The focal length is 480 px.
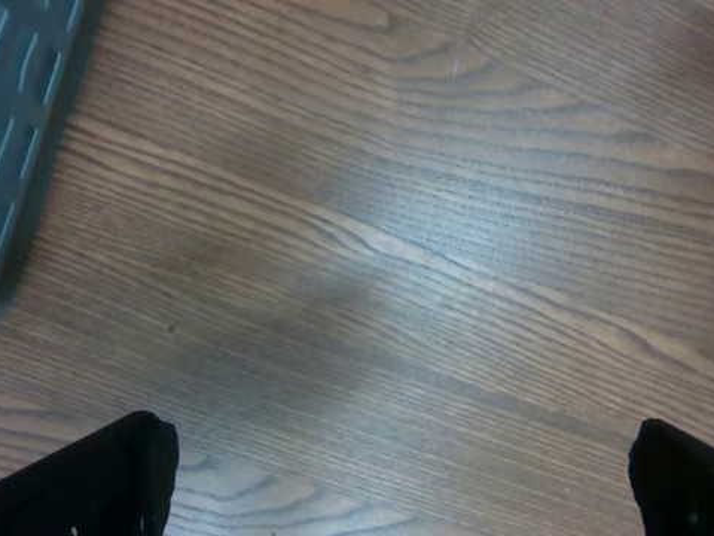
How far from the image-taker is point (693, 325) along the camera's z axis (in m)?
0.305

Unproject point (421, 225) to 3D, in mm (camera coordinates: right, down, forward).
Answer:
(40, -26, 293)

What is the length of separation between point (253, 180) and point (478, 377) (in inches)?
7.14

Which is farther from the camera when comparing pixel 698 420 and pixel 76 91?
pixel 698 420

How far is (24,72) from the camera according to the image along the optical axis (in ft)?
0.686

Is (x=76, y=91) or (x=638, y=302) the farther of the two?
(x=638, y=302)

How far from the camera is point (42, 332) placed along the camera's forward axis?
28.5 centimetres

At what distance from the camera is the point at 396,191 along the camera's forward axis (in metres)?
0.291

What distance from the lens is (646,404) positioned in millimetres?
306

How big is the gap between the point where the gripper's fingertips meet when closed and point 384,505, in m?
0.236

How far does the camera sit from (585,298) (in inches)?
11.81

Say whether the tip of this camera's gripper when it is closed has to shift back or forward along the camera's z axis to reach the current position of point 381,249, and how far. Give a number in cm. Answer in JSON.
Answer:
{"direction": "forward", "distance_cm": 19.7}

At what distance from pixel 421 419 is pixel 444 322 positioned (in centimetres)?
6.2

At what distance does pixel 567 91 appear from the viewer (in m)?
0.293

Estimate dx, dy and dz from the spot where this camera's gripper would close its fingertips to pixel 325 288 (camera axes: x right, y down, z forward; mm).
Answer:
(-26, -22, 197)

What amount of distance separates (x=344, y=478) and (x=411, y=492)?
4.3 centimetres

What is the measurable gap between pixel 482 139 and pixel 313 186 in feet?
0.353

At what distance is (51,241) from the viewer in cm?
28.3

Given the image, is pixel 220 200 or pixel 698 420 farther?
pixel 698 420

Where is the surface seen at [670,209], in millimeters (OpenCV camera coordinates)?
(206, -39, 300)

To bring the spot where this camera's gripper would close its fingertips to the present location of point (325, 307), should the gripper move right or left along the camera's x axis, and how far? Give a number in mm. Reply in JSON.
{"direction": "left", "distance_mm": 26}

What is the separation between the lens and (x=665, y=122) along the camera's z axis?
0.297 m

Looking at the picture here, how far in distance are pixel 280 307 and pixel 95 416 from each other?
0.398 feet

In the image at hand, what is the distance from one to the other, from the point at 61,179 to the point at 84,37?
7.6 centimetres

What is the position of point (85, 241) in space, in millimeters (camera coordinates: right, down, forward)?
(-151, -15, 284)
